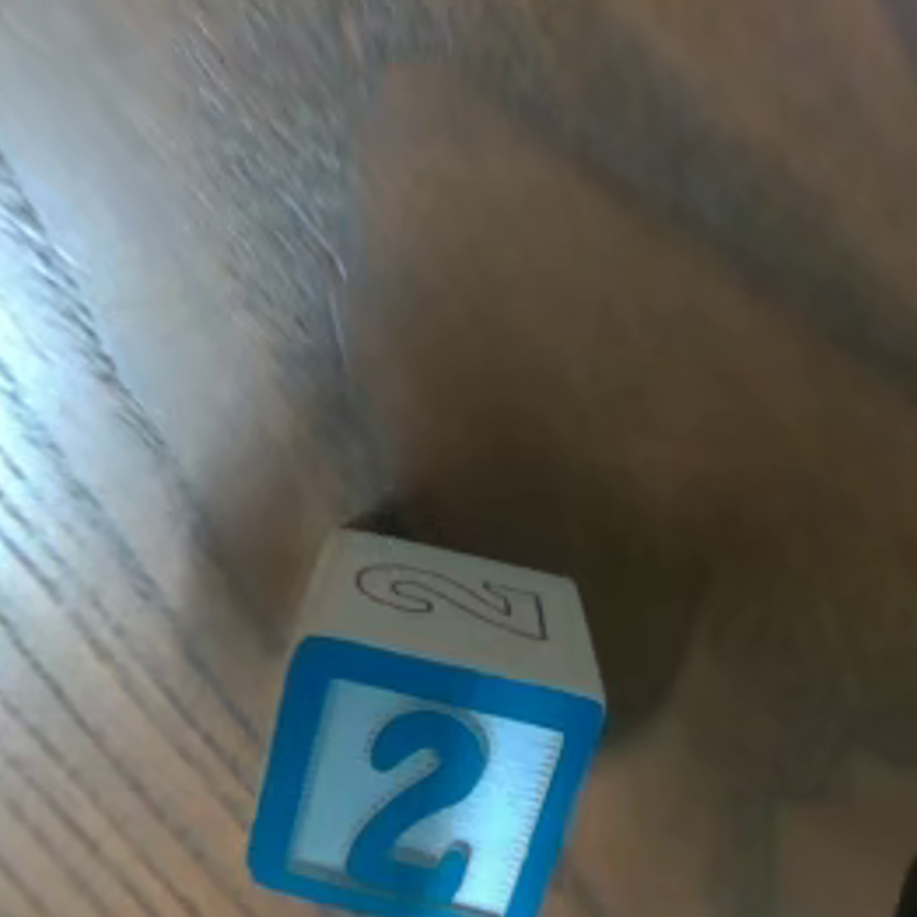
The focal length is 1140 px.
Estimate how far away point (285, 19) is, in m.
0.116
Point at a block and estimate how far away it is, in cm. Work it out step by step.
Position in the image: (446, 694)
Edge pixels: (281, 701), (584, 776)
Size in the image = sqrt((584 - 281)^2 + (776 - 701)^2) = 312 px
True size ≈ 2.9 cm
Depth = focal length * true size / size in the image = 1140 * 2.9 / 312 = 10.6 cm
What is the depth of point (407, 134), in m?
0.118
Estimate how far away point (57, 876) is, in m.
0.153
